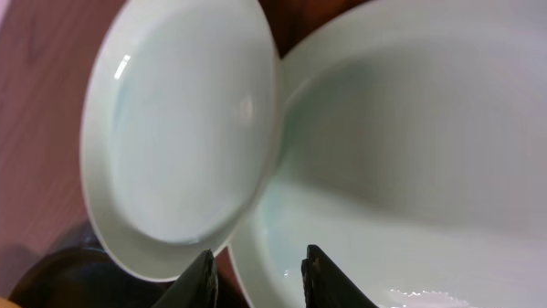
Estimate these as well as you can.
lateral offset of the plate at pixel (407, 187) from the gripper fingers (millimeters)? 73 millimeters right
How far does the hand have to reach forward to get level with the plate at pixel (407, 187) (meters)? About 0.050 meters
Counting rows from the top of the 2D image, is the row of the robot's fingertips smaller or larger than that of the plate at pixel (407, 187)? Larger
